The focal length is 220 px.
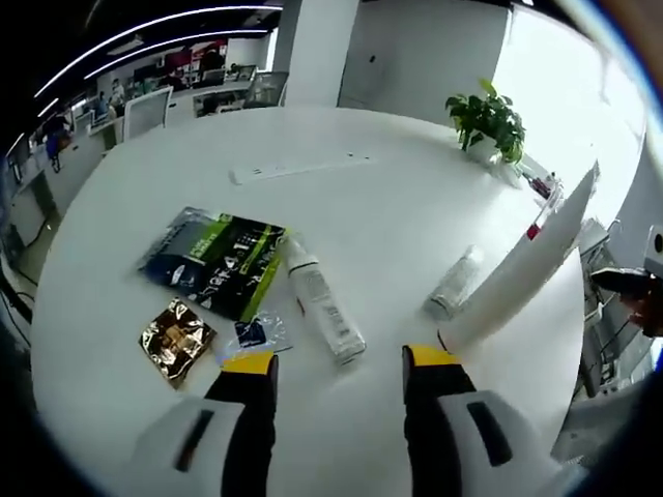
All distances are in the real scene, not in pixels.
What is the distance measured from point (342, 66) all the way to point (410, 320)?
9.933 ft

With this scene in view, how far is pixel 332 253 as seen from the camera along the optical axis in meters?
0.232

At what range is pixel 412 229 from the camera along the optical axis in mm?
284

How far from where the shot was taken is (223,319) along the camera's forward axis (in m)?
0.158

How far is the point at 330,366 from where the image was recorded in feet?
0.493

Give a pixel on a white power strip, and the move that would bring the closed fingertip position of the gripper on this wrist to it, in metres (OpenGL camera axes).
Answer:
(299, 166), offset (-0.059, 0.194, -0.234)

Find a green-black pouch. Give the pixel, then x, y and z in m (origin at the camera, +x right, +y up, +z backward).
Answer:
[212, 259], at (-0.123, -0.011, -0.195)

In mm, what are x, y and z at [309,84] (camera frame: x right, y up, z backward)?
(-319, 1987, -2087)

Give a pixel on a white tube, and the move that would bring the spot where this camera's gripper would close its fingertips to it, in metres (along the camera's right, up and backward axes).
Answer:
(323,311), offset (-0.006, 0.005, -0.031)

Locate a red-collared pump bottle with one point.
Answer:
(535, 229)

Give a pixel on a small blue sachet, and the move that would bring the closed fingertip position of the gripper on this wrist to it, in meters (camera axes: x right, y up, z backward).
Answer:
(252, 332), offset (-0.064, -0.017, -0.032)

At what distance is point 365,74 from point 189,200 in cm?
337.0

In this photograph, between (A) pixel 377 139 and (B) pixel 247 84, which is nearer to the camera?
(A) pixel 377 139

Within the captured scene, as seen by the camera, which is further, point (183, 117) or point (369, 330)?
point (183, 117)

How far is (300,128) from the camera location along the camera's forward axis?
0.523 m

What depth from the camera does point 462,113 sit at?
0.631 metres

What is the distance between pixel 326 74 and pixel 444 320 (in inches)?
114.90

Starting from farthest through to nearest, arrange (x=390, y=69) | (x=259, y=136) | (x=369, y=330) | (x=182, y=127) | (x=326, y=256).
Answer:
(x=390, y=69) → (x=182, y=127) → (x=259, y=136) → (x=326, y=256) → (x=369, y=330)

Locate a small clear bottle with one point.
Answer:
(457, 281)

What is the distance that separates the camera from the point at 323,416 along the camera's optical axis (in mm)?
121

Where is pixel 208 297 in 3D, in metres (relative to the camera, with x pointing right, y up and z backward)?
(-0.112, -0.044, -0.167)

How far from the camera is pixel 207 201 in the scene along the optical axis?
0.852ft

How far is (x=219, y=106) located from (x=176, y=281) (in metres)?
2.145
